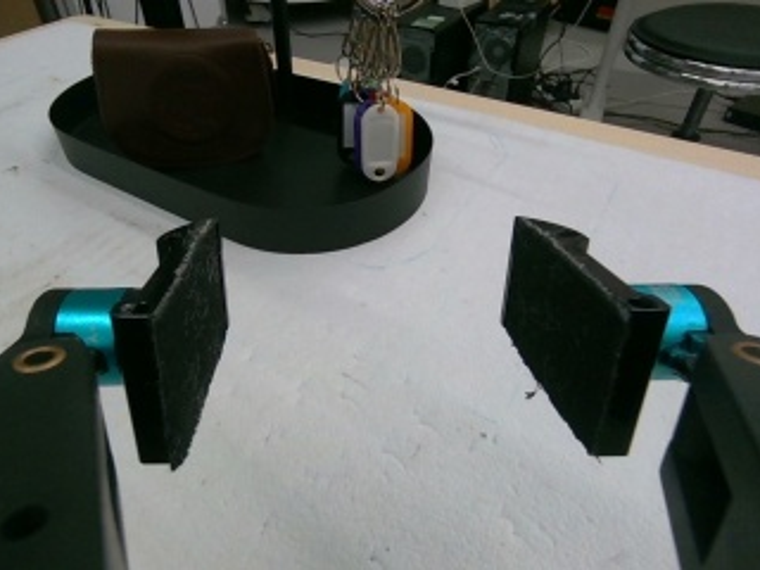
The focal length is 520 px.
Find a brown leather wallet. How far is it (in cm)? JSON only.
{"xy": [184, 79], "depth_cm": 31.4}
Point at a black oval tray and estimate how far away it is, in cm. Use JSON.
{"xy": [302, 214], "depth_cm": 26.6}
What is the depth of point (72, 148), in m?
0.35
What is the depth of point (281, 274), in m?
0.27
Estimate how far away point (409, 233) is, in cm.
29.3
